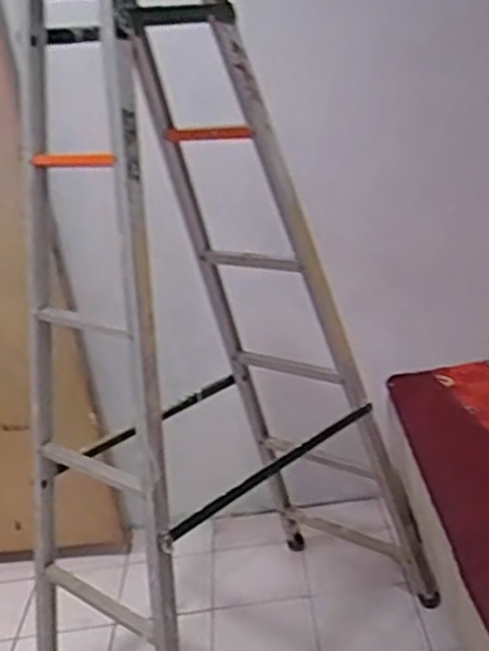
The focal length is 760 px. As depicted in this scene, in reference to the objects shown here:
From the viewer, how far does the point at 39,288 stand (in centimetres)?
173.2

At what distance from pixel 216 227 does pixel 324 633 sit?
4.095ft

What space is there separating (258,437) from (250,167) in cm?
86.4

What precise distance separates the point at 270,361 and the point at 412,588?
31.15 inches

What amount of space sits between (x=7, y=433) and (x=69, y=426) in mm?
270

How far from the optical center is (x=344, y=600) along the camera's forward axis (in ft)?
7.553

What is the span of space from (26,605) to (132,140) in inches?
61.83

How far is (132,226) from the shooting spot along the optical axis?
1.368 meters

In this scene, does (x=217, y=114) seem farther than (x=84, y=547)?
No

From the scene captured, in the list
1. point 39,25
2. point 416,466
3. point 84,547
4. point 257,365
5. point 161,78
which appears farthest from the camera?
point 84,547

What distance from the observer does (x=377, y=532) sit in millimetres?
2545

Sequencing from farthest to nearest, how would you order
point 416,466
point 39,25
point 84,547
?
point 84,547
point 416,466
point 39,25

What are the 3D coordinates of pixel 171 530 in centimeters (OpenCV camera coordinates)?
(-14.5, 40.5, 148.5)

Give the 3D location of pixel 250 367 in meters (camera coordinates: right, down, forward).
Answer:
(0.018, 0.120, 2.144)

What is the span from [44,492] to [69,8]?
3.335 ft

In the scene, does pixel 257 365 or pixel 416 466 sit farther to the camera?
pixel 257 365

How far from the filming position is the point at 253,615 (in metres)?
2.228

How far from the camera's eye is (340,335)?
185.4 centimetres

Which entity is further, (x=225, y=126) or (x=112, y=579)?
(x=112, y=579)

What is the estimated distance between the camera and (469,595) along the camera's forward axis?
4.649 ft

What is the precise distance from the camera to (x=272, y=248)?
1.952 meters

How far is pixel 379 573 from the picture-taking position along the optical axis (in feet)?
7.707

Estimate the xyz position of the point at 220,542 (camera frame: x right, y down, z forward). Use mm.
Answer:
(-84, 742, 2565)
